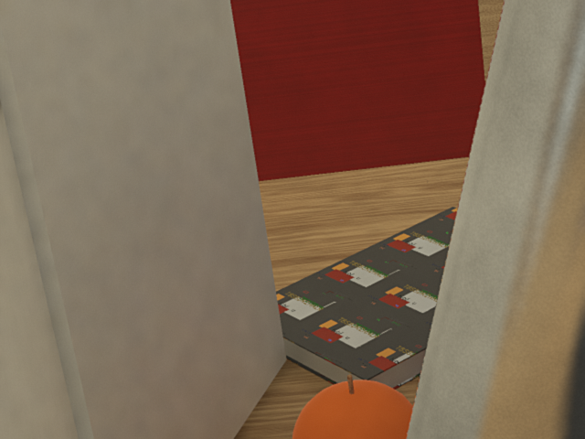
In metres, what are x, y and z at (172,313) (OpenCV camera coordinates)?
(-0.061, 0.048, 0.770)

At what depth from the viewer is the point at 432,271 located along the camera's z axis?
0.97 meters

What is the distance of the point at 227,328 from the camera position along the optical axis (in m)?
0.83

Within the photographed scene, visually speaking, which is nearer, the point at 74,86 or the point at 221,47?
the point at 74,86

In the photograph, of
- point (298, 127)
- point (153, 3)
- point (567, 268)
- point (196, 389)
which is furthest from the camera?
point (298, 127)

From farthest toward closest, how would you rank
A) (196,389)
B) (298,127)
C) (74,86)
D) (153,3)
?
1. (298,127)
2. (196,389)
3. (153,3)
4. (74,86)

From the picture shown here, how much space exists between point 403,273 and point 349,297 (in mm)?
44

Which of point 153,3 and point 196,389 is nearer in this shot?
point 153,3

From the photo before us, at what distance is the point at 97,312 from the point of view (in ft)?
2.28

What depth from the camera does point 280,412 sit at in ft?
2.86

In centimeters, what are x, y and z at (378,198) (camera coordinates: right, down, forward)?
(6.4, -1.5, 112.2)

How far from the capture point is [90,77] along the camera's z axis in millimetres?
684

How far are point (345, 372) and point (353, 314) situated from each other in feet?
0.20

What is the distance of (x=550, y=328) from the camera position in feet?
1.51

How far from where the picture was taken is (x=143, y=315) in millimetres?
739

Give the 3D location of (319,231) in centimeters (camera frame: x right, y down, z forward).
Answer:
(1.9, 0.9, 108.5)

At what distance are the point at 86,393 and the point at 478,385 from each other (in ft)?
0.86

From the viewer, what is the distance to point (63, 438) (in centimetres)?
65.1

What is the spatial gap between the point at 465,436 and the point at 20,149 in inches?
9.80

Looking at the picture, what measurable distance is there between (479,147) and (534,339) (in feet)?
0.20

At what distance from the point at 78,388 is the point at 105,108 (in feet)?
0.42

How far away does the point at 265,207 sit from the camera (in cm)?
113.6
